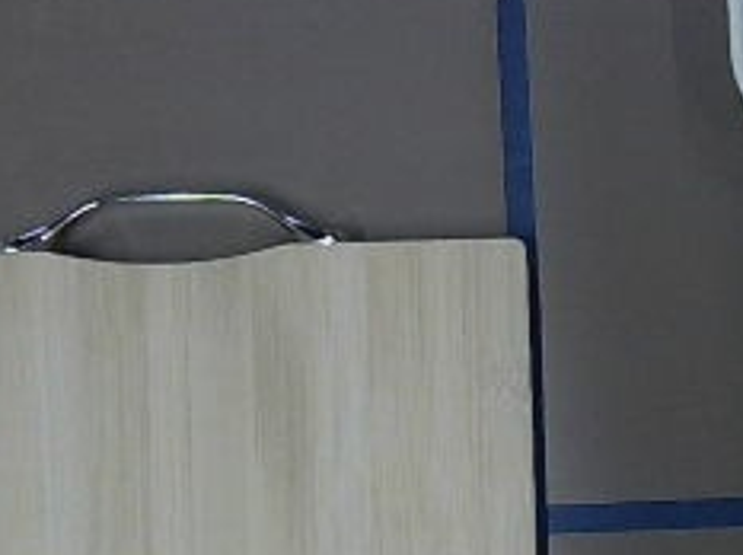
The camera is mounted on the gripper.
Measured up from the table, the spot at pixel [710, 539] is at 0mm.
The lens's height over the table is 500mm.
